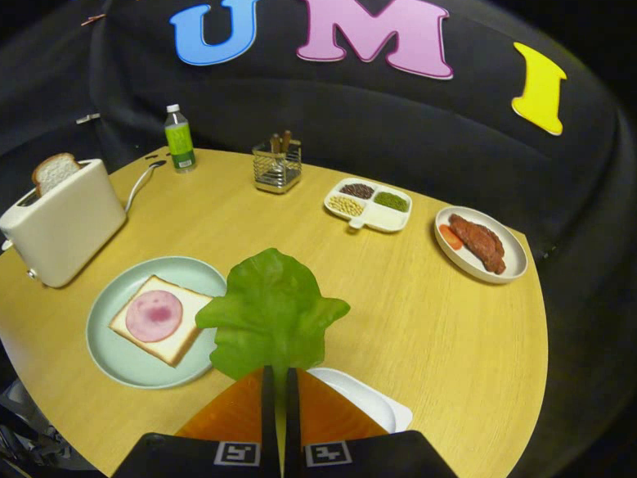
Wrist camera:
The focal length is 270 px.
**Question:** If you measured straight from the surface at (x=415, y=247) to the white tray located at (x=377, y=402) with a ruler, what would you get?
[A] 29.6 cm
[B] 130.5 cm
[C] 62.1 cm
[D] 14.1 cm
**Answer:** [A] 29.6 cm

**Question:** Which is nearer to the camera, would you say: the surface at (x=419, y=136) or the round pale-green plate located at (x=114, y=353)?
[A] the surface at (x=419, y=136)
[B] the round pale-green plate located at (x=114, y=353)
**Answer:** [B] the round pale-green plate located at (x=114, y=353)

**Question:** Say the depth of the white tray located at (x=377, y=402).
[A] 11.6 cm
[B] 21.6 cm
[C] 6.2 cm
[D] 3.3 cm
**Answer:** [B] 21.6 cm

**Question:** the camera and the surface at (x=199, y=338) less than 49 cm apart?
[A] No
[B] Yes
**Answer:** [B] Yes

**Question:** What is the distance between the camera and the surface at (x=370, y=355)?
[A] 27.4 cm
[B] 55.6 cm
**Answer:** [A] 27.4 cm

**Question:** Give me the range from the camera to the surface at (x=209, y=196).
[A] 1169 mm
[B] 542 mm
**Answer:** [B] 542 mm

